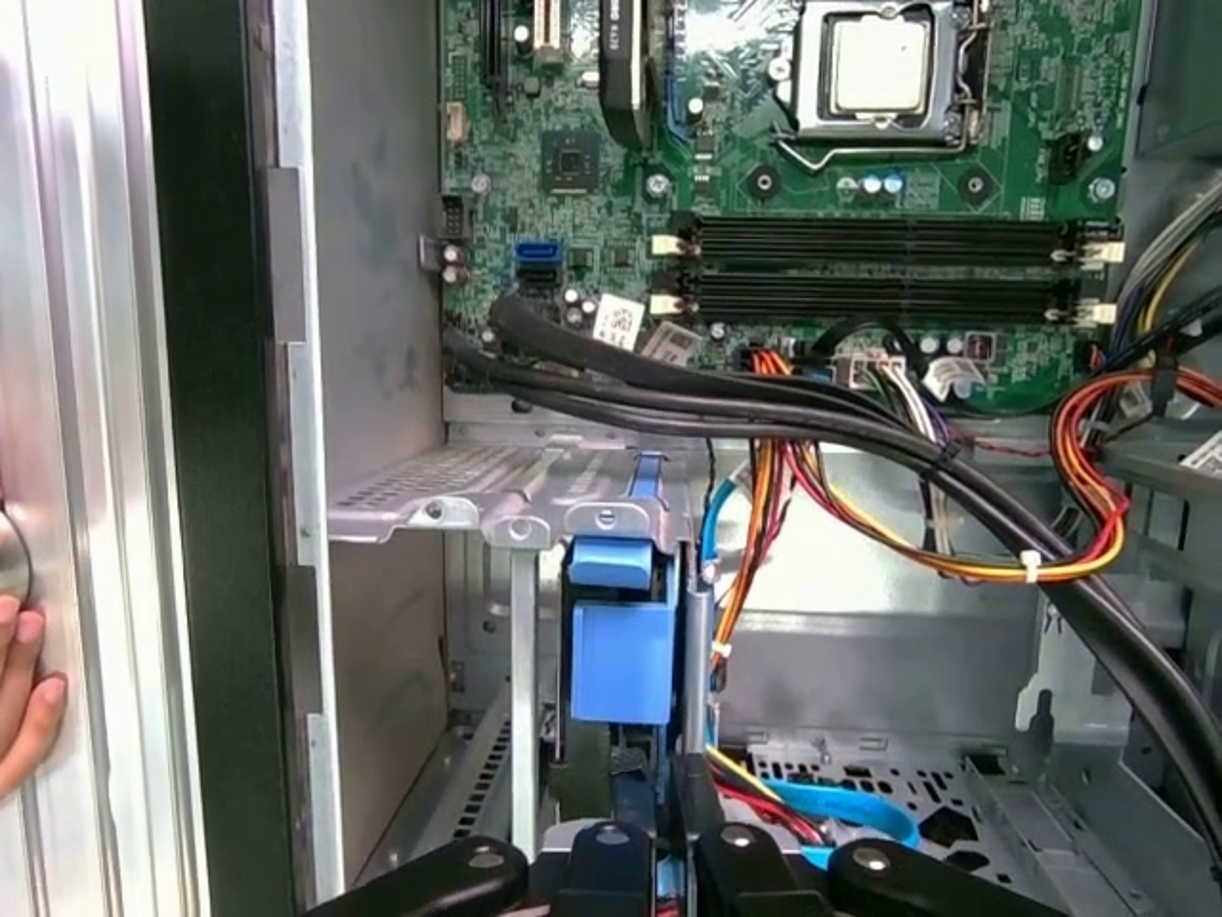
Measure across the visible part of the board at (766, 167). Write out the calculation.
Real span ≈ 24.6 cm
Edge pixels: (443, 167), (1121, 167)
Apparent span = 1121 − 443 = 678 px
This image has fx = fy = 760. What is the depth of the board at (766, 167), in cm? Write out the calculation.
Distance = focal length × real span ÷ apparent span = 760 × 24.6 ÷ 678 = 27.6 cm
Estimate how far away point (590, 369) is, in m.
0.226
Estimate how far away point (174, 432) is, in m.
0.143
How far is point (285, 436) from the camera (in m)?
0.148
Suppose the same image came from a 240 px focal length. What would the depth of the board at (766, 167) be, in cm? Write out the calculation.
Distance = focal length × real span ÷ apparent span = 240 × 24.6 ÷ 678 = 8.7 cm
